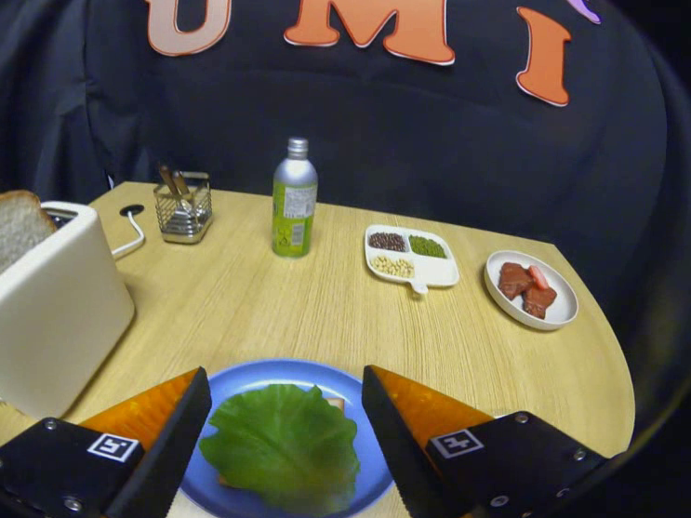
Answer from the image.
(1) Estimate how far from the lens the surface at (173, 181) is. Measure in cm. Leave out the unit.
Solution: 34
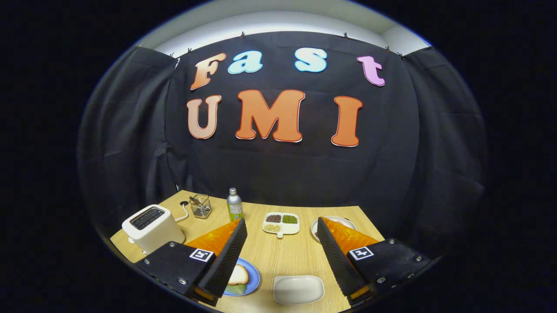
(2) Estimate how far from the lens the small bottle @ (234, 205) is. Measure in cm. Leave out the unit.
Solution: 51
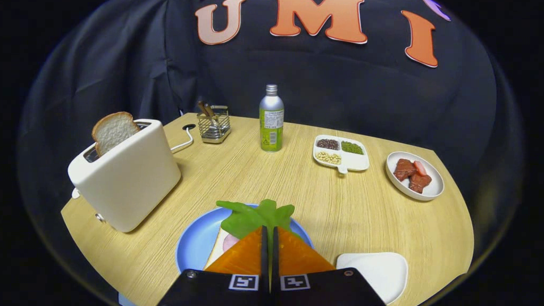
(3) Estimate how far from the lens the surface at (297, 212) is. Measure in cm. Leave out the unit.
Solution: 30
